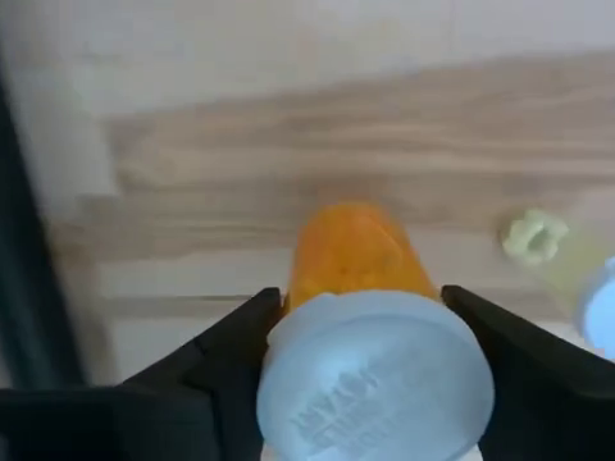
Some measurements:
Q: Depth of the orange bottle seen at <359, 314> from the viewer?
A: roughly 6.7 cm
Q: Looking at this frame, should the TCP go left to align with the pale yellow bottle seen at <607, 288>? True or false?
A: false
Q: side-to-side offset of the orange bottle seen at <359, 314> from fingertips
A: 0.4 cm to the left
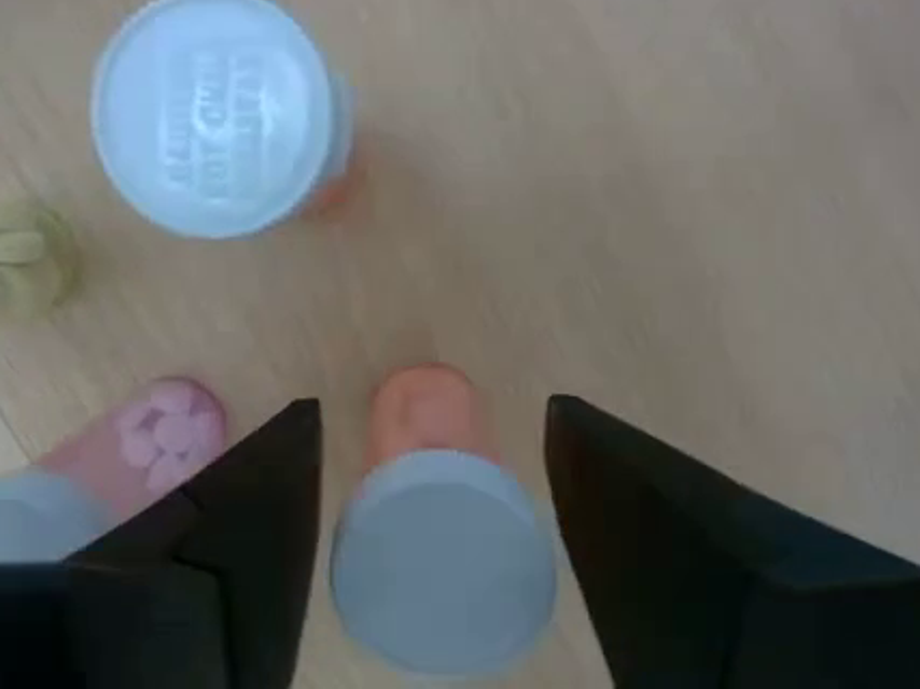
Q: Depth of the white-capped bottle seen at <214, 115> from the viewer?
A: roughly 6.9 cm
Q: Looking at this frame, should the TCP go left to align with the pink bottle seen at <115, 474>? True or false?
A: true
Q: side-to-side offset of the white-capped bottle seen at <214, 115> from fingertips
A: 2.5 cm to the left
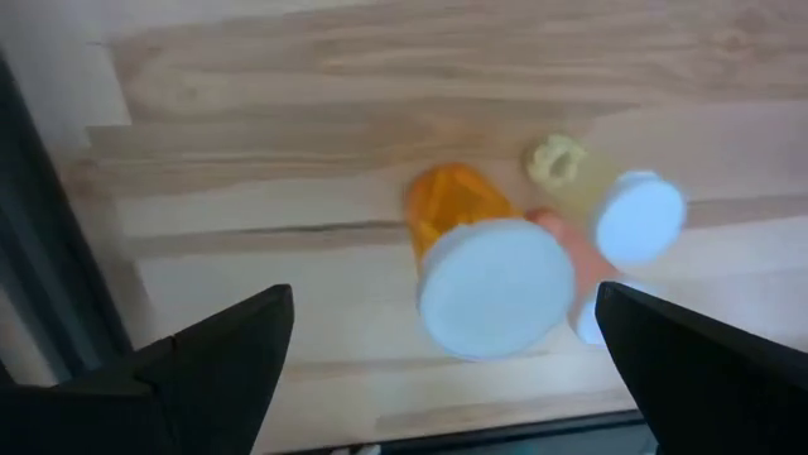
Q: Depth of the smaller white-capped bottle seen at <636, 221> from the viewer?
A: roughly 11.4 cm
Q: Looking at this frame, should the TCP go left to align with the smaller white-capped bottle seen at <636, 221>? True or false?
A: false
Q: side-to-side offset of the large white cap seen at <486, 278> from fingertips
A: 1.1 cm to the right
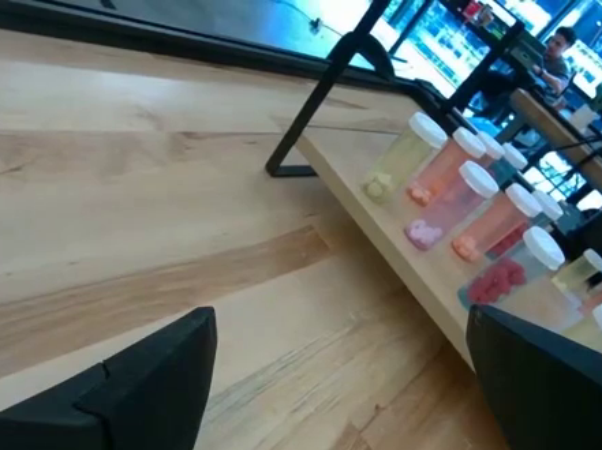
Q: Depth of the medicine bottles seen at <460, 205> from the viewer?
A: roughly 28.0 cm
Q: Looking at this frame, should the TCP go left to align with the medicine bottles seen at <460, 205>? True or false?
A: false
